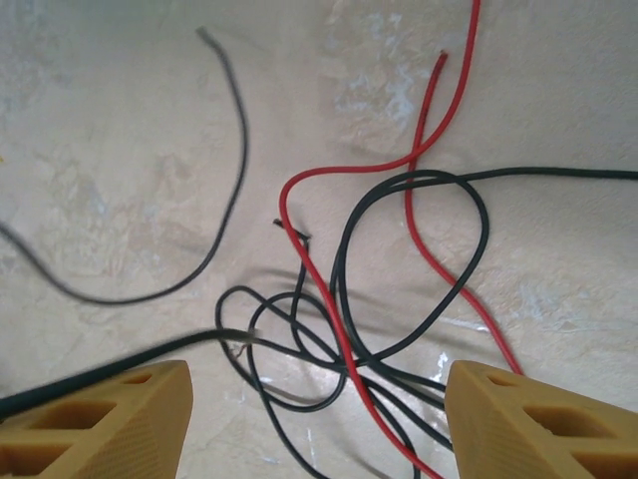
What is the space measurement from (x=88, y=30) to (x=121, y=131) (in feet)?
0.271

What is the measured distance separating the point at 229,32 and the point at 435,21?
0.118m

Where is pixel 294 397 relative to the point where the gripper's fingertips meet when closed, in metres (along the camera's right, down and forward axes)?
(-0.013, 0.055, 0.124)

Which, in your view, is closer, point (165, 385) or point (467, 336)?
point (165, 385)

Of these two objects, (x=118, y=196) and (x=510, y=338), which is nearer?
(x=510, y=338)

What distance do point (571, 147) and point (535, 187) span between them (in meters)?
0.020

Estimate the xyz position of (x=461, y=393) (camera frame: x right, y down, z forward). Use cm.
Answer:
(3.2, 3.4, 8.6)

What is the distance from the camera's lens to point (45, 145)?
308 mm

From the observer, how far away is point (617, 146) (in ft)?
0.499

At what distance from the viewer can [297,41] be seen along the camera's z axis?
8.27 inches

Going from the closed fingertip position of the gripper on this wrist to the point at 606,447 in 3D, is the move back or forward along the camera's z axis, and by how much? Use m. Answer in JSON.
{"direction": "back", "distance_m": 0.034}

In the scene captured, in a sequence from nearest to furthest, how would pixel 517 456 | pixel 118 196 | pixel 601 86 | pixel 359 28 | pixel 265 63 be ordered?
pixel 517 456 < pixel 601 86 < pixel 359 28 < pixel 265 63 < pixel 118 196

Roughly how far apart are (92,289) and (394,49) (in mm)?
261

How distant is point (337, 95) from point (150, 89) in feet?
0.444

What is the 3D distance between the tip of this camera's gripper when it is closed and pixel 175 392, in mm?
33

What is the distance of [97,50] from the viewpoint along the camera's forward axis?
27.8 cm

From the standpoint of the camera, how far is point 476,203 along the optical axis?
0.562ft

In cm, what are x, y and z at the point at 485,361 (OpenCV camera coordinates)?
(7.6, 5.6, 17.5)

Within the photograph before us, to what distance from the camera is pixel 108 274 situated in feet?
0.921

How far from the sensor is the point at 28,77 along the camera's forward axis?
0.314 metres

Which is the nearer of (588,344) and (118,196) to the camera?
(588,344)

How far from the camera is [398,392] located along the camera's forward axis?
0.632 ft

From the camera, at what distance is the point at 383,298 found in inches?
7.65

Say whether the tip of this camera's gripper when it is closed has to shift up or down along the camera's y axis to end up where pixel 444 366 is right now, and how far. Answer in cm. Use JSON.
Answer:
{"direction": "down", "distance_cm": 2.7}

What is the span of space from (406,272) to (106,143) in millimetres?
228

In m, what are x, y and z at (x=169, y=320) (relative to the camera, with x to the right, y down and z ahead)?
(-0.096, 0.055, 0.256)

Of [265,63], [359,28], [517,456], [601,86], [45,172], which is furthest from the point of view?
[45,172]
